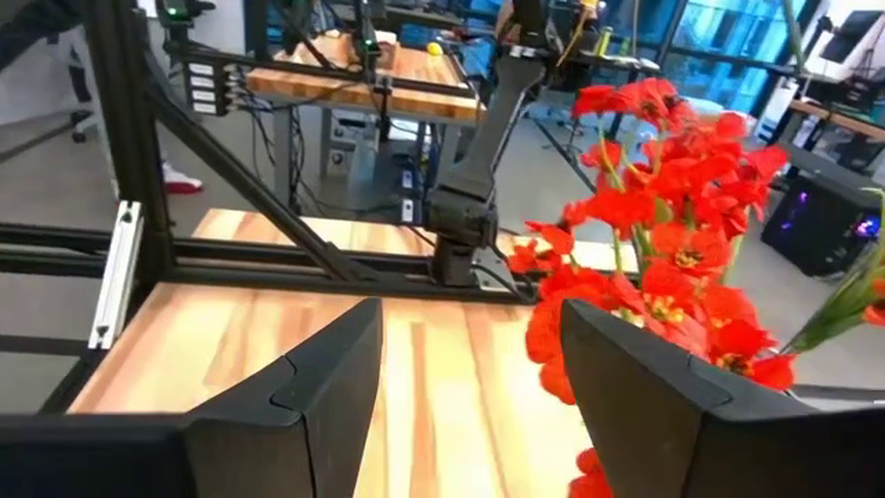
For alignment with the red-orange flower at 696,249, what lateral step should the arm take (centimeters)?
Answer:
Estimate: 8.8 cm right.
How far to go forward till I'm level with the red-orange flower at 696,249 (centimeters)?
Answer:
Approximately 6.4 cm.
